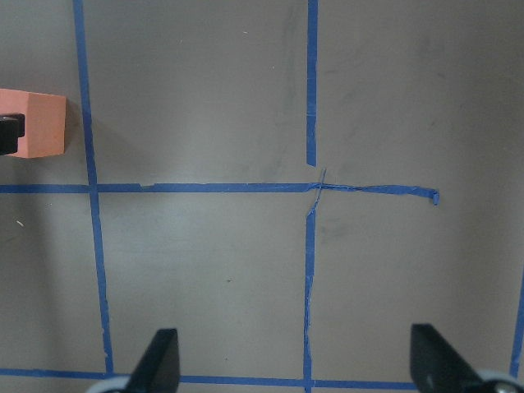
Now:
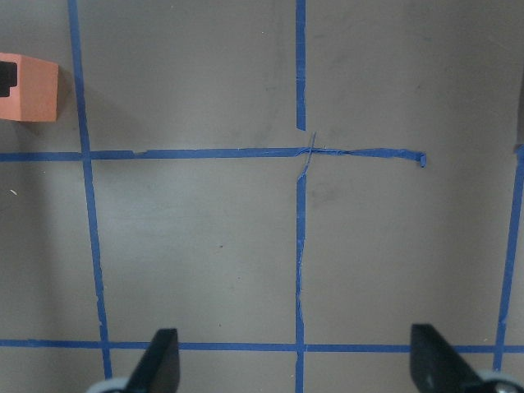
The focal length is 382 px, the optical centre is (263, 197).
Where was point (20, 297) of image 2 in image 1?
[26, 327]
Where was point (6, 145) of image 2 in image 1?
[12, 177]
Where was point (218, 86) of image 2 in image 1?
[227, 121]
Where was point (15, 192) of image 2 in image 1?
[21, 224]
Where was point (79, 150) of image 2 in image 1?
[86, 183]
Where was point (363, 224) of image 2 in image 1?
[373, 260]
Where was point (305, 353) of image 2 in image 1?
[313, 388]
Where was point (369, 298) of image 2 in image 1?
[378, 335]
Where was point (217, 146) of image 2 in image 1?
[225, 181]
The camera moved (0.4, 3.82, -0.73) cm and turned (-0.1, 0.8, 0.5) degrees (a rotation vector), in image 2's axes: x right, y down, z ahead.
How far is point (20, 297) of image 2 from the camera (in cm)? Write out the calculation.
Same point in image 1: (26, 327)
Lens distortion: small
Without the rotation = (26, 327) rotated by (0.1, -0.8, -0.5) degrees = (20, 330)
Shift in y = 330 - 297 = 33 px
Pixels from centre = 330 - 197 = 133 px
Depth = (focal length * move down - pixels from centre * move ahead) / shift = (382 * 3.82 - 133 * (-0.73)) / 33 = (1459.24 - (-97.09)) / 33 = 1556.33 / 33 = 47.2 cm
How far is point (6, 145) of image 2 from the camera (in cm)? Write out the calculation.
Same point in image 1: (12, 177)
Lens distortion: small
Without the rotation = (12, 177) rotated by (0.1, -0.8, -0.5) degrees = (4, 178)
Shift in y = 178 - 145 = 33 px
Pixels from centre = 178 - 197 = -19 px
Depth = (focal length * move down - pixels from centre * move ahead) / shift = (382 * 3.82 - (-19) * (-0.73)) / 33 = (1459.24 - 13.87) / 33 = 1445.37 / 33 = 43.8 cm
